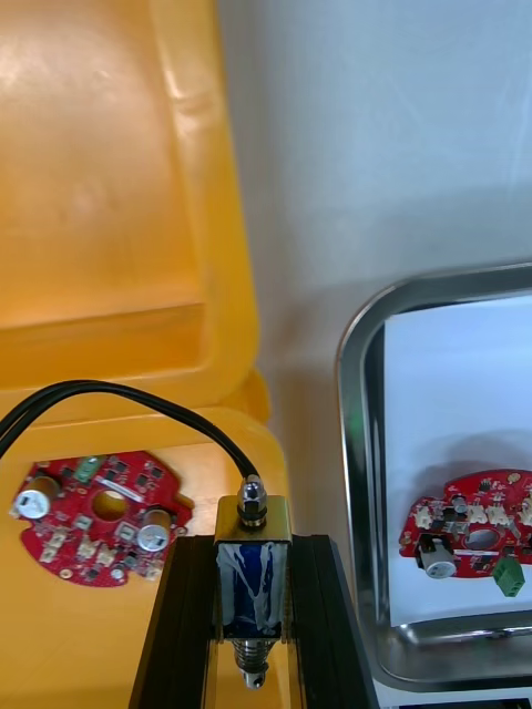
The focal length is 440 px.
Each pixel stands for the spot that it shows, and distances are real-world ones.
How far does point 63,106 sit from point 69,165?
0.02 m

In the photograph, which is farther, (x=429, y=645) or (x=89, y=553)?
(x=429, y=645)

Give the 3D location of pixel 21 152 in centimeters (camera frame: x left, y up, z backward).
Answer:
(10.0, 8.2, -18.4)

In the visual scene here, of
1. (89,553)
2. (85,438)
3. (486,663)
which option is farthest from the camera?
(486,663)

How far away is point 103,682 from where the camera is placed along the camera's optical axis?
0.30m

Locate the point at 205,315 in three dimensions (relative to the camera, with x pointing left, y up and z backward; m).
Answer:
(0.016, 0.009, -0.140)

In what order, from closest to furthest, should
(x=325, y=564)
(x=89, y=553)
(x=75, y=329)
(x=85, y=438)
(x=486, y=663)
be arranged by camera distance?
1. (x=325, y=564)
2. (x=85, y=438)
3. (x=75, y=329)
4. (x=89, y=553)
5. (x=486, y=663)

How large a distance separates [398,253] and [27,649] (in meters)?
0.34

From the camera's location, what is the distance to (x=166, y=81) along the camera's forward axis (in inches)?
4.59

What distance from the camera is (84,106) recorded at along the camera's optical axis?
6.99 inches

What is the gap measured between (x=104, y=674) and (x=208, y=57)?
1.205 feet

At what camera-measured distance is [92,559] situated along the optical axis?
0.796 feet

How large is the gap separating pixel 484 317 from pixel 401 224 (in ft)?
0.20

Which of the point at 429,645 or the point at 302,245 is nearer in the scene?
the point at 302,245

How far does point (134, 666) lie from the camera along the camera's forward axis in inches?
11.61

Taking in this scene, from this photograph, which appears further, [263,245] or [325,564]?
[263,245]

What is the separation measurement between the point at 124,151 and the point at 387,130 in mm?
111

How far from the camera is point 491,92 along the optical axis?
0.17m

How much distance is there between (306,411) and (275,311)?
56 millimetres

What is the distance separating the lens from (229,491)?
24.3 centimetres

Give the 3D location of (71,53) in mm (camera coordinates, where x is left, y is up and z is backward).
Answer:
(73, 115, -171)

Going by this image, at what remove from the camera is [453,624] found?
0.900 ft

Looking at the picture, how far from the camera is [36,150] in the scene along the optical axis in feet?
0.60
